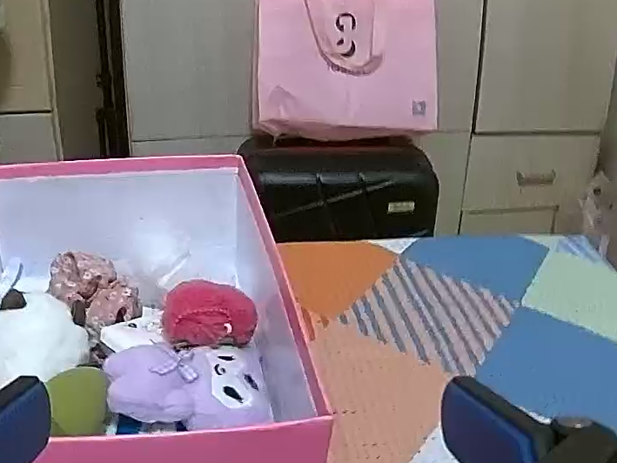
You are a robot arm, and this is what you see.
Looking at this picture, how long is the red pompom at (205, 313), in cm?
I make the red pompom at (205, 313) about 5.9 cm.

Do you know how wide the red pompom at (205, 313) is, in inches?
Best guess: 1.6 in.

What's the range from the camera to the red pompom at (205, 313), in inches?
Estimated at 15.6 in.

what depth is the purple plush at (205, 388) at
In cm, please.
About 36.3 cm from the camera.

